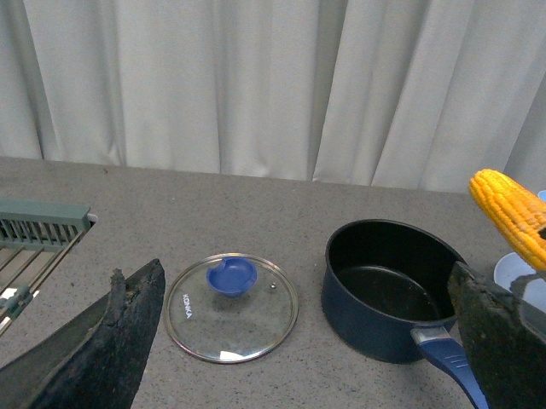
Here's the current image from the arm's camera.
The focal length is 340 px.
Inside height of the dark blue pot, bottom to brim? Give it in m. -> 0.082
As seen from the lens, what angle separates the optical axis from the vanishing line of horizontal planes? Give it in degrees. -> 33
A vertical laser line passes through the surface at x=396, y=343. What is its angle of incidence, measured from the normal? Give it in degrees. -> 85
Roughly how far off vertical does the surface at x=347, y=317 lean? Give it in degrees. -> 5
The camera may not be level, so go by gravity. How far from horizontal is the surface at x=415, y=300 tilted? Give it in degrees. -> 2
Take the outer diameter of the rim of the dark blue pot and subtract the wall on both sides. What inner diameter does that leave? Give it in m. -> 0.159
